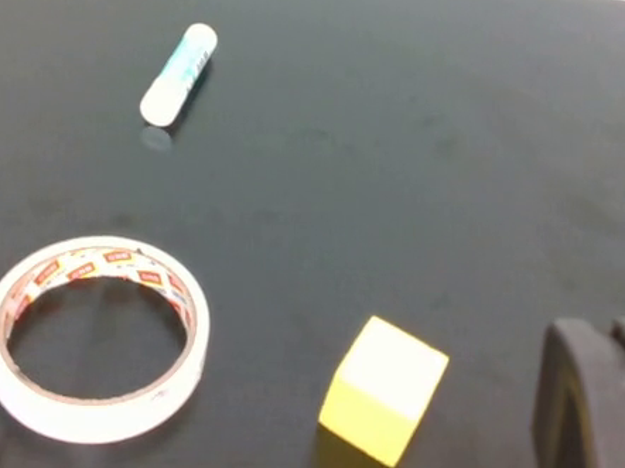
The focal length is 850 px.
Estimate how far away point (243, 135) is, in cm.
49.5
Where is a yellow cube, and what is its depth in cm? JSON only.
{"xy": [382, 390], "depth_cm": 32.7}
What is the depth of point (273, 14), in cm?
59.6
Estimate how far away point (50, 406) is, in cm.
32.4
